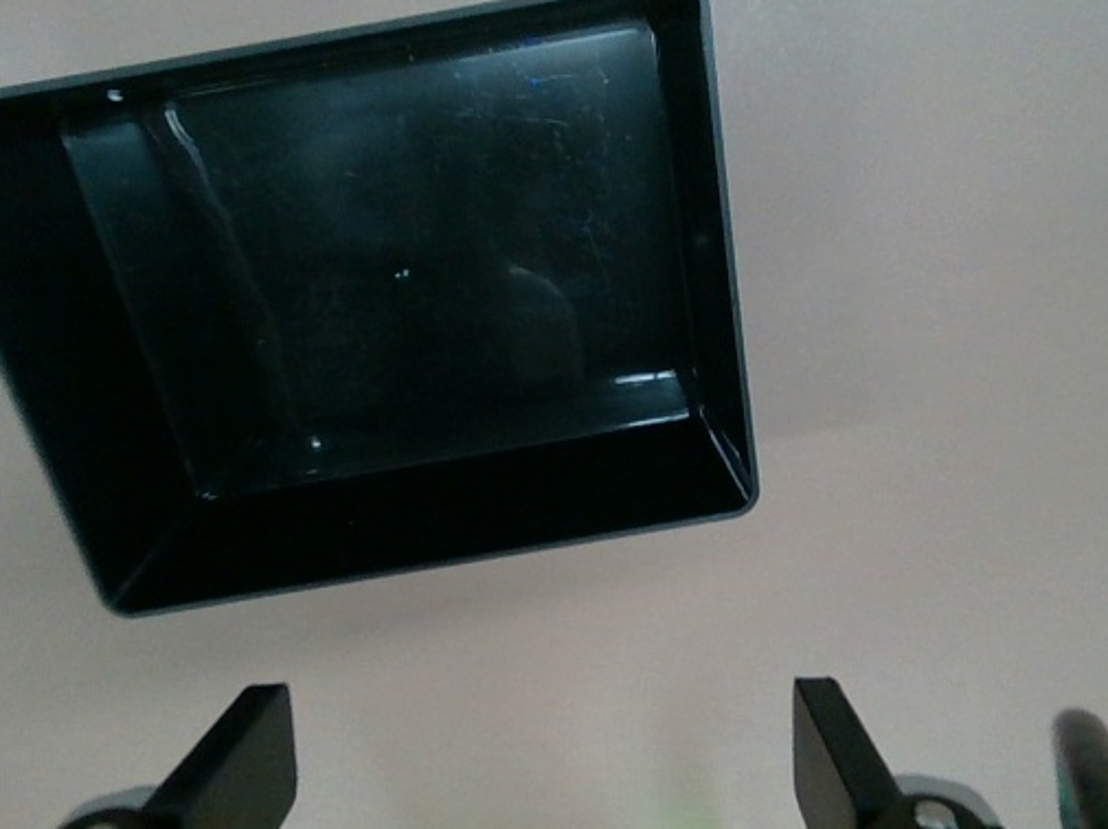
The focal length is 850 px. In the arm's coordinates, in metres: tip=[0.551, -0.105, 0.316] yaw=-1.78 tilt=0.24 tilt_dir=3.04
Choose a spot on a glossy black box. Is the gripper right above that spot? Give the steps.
Glossy black box: pixel (398, 273)
Spot straight below the gripper: (558, 286)
Offset right in the picture ≈ -0.087 m
Offset up in the picture ≈ 0.009 m
Picture right, in the arm's axes = (cos(yaw), sin(yaw)) = (cos(-1.78), sin(-1.78)) = (-0.208, -0.978)
Picture up, in the arm's axes = (-sin(yaw), cos(yaw)) = (0.978, -0.208)
Move = offset right * picture right + offset up * picture up = -0.087 * (-0.208, -0.978) + 0.009 * (0.978, -0.208) = (0.027, 0.083) m
Target = tip + move = (0.551, -0.105) + (0.027, 0.083) = (0.578, -0.022) m
Length of the move = sqrt(0.027^2 + 0.083^2) = 0.087 m
Lined up (within 0.02 m)? 0.087 >= 0.02, so no
